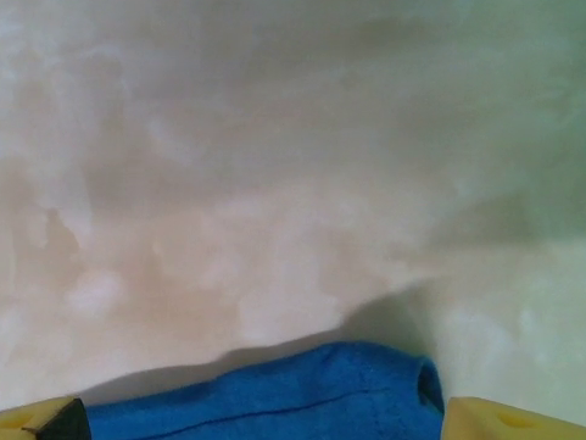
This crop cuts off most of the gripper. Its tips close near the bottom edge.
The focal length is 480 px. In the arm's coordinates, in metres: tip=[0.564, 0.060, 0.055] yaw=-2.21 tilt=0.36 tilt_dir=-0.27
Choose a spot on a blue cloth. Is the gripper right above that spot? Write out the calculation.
Blue cloth: pixel (319, 436)
Where the gripper would land: (282, 352)
Offset right in the picture ≈ 0.011 m
Offset up in the picture ≈ -0.024 m
Picture right, in the arm's axes = (cos(yaw), sin(yaw)) = (cos(-2.21), sin(-2.21)) = (-0.597, -0.803)
Picture up, in the arm's axes = (-sin(yaw), cos(yaw)) = (0.803, -0.597)
Move = offset right · picture right + offset up · picture up = 0.011 · (-0.597, -0.803) + (-0.024) · (0.803, -0.597) = (-0.026, 0.005) m
Goal = tip + move = (0.564, 0.060) + (-0.026, 0.005) = (0.538, 0.065) m
Distance to move = √((-0.026)² + 0.005²) = 0.026 m
Lined up (within 0.02 m)? 0.026 ≥ 0.02, so no
